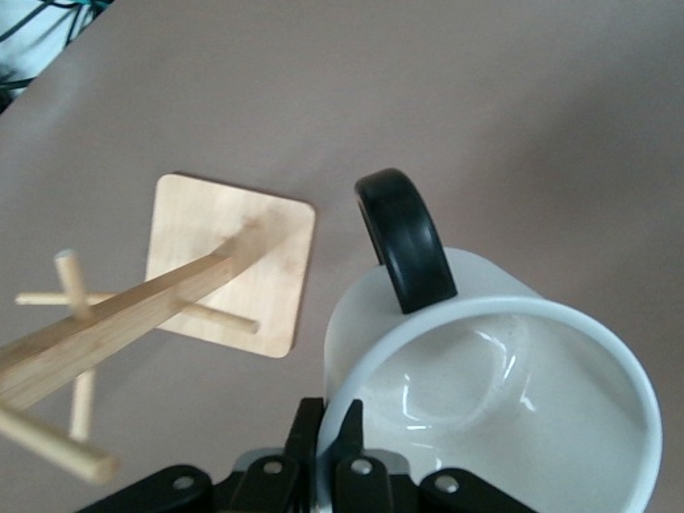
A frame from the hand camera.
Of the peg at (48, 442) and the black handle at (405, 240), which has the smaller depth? the black handle
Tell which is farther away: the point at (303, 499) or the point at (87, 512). the point at (303, 499)
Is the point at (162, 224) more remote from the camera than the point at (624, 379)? yes
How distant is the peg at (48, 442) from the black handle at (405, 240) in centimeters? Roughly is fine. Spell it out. seventeen centimetres
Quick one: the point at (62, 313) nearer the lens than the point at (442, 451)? no
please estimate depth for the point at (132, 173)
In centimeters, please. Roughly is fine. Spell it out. fifty-two centimetres
